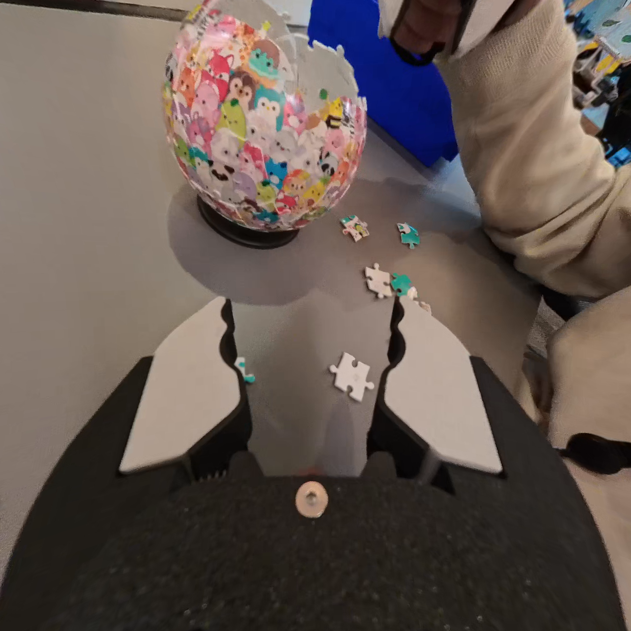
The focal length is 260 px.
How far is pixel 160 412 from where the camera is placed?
69 millimetres

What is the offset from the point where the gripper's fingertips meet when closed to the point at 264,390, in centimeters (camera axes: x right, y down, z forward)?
(-3.3, 5.9, 3.3)

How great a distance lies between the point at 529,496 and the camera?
2.09 inches

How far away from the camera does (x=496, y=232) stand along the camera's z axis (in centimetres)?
36.2

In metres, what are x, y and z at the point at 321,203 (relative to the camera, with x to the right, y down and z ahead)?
(0.004, -0.073, 0.173)

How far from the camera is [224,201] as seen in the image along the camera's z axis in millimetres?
164

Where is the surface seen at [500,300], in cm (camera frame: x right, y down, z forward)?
(23.1, -1.9, 33.2)

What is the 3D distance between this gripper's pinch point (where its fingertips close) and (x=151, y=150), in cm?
20.8

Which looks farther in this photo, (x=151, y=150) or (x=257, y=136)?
(x=151, y=150)

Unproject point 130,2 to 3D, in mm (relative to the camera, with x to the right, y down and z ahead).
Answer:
(-213, -359, 304)

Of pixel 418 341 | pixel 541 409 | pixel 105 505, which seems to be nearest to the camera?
pixel 105 505

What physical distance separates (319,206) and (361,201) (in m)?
0.157

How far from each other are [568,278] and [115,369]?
0.491 meters

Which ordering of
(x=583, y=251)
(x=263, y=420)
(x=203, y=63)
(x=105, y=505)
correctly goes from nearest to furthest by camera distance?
1. (x=105, y=505)
2. (x=203, y=63)
3. (x=263, y=420)
4. (x=583, y=251)

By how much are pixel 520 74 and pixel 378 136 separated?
19.4 cm

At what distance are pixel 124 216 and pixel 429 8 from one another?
26.6 cm

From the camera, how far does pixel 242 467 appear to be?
0.057 meters

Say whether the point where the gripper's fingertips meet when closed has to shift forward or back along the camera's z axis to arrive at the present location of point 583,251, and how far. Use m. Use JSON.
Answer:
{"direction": "forward", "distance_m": 0.180}

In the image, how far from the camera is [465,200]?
0.419 metres

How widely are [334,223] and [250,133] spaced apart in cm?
15.4

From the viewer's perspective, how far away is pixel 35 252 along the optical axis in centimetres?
15.9

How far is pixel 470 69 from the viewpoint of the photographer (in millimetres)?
247

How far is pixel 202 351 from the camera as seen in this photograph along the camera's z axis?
89 mm

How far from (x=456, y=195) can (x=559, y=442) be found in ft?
1.151

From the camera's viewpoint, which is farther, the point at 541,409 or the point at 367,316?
the point at 541,409

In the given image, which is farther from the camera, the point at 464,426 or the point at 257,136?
the point at 257,136

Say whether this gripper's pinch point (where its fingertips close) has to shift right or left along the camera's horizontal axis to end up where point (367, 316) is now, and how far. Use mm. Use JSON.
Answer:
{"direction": "right", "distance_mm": 48}
